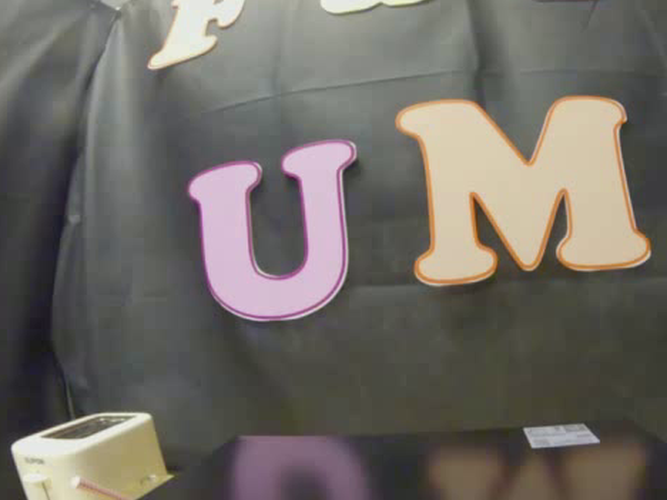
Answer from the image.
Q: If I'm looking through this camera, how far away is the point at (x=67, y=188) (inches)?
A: ~36 in
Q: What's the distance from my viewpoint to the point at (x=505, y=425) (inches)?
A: ~23 in
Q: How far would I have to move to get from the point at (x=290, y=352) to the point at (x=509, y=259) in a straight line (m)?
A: ~0.37 m
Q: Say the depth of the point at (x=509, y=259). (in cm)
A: ~62 cm
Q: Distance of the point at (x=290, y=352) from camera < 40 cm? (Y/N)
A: N
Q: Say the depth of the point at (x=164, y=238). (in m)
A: ~0.81 m
